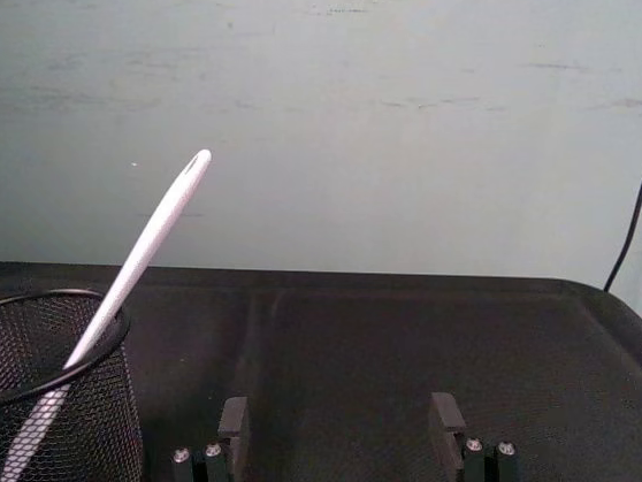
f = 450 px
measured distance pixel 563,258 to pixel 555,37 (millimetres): 362
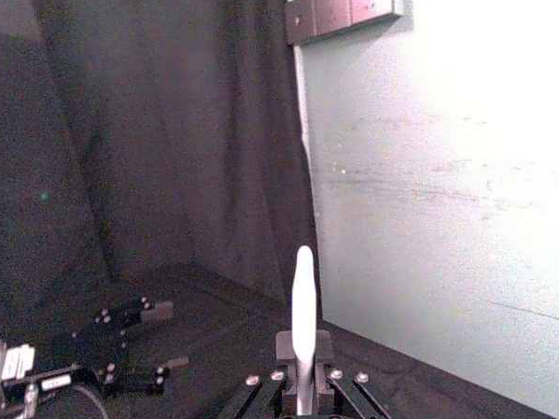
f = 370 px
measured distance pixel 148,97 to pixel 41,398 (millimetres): 593
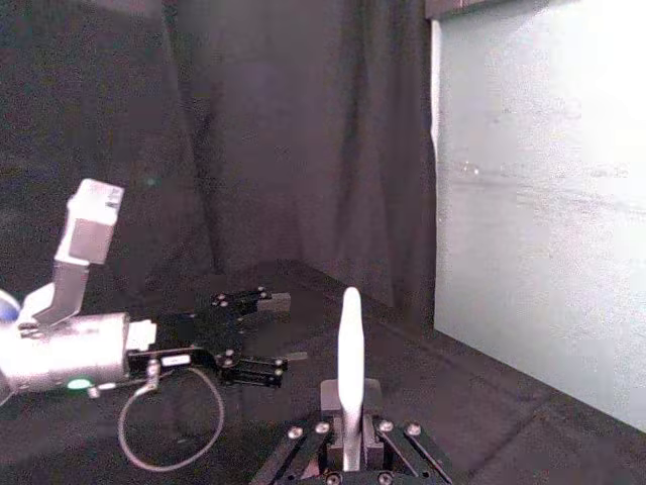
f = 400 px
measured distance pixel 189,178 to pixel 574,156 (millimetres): 672
